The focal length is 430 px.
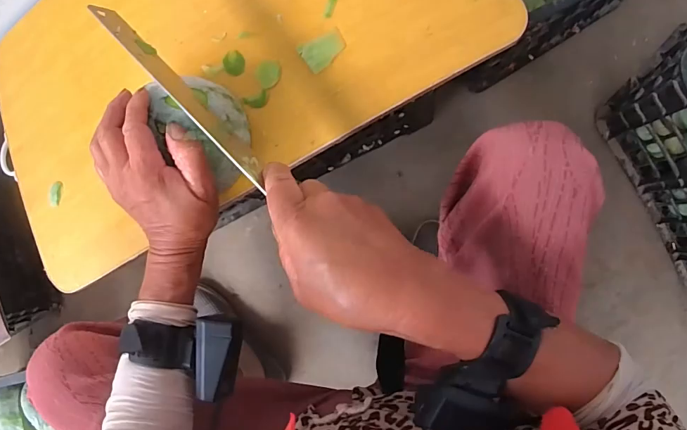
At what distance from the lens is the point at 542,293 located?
12.53 inches

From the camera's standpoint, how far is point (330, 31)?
381 mm

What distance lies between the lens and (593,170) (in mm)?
306

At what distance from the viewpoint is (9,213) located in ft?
2.401

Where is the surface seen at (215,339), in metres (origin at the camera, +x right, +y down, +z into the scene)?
(-0.095, 0.095, 0.309)

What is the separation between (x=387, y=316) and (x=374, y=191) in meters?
0.454

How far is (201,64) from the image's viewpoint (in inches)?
15.91

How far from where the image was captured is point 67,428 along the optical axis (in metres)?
0.291

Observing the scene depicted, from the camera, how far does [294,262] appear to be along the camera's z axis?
25.8 cm

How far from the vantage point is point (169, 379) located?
0.303 metres

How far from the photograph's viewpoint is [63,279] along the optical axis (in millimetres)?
427

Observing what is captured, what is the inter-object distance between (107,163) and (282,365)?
1.643 ft

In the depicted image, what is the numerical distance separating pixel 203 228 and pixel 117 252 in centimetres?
15.5

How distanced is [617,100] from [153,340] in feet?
2.497

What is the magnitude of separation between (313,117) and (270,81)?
0.180 ft

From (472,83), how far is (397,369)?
1.484 feet

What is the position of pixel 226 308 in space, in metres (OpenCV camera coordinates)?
(-0.194, 0.158, 0.698)

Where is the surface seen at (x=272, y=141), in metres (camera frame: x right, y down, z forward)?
(-0.064, -0.067, 0.390)
